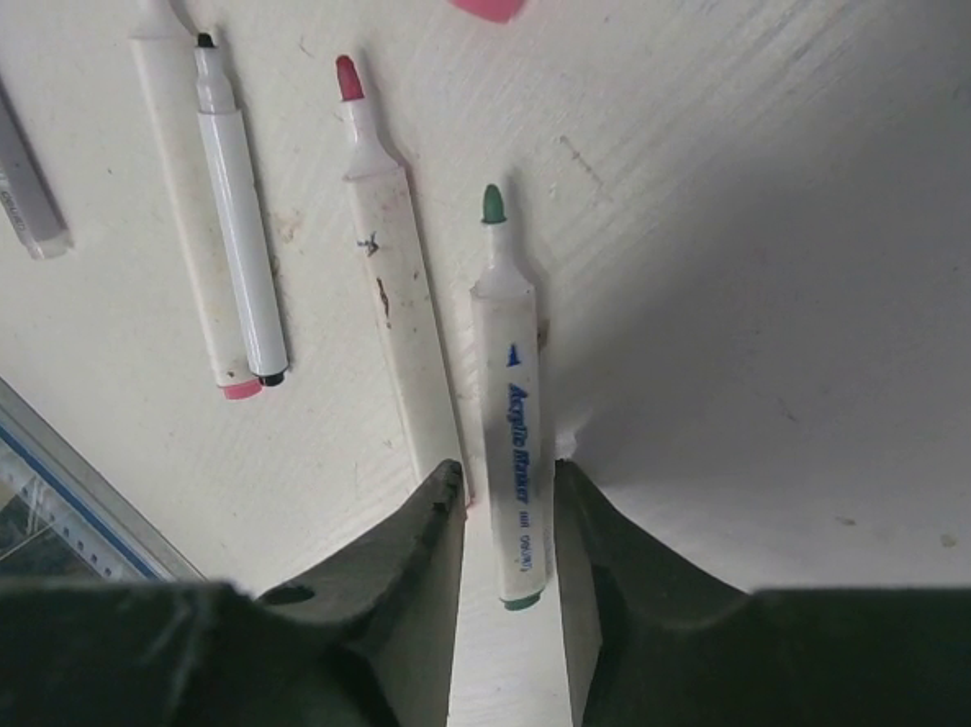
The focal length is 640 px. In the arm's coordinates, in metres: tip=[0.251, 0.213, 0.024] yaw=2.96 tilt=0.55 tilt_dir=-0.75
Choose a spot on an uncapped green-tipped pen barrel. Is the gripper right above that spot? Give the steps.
Uncapped green-tipped pen barrel: pixel (511, 410)
Spot straight below the gripper: (510, 472)
Offset right in the image ≈ 0.000 m
Offset up in the image ≈ 0.017 m
Image right, in the arm's axes = (cos(yaw), sin(yaw)) = (cos(2.96), sin(2.96)) = (-0.984, 0.181)
Image up, in the arm's axes = (-sin(yaw), cos(yaw)) = (-0.181, -0.984)
Move = offset right · image right + offset up · image up = 0.000 · (-0.984, 0.181) + 0.017 · (-0.181, -0.984) = (-0.003, -0.017) m
New position = tip + move = (0.251, 0.213) + (-0.003, -0.017) = (0.248, 0.196) m
Length of the move = √((-0.003)² + (-0.017)²) = 0.017 m
Lined up (within 0.02 m)? 0.017 < 0.02, so yes
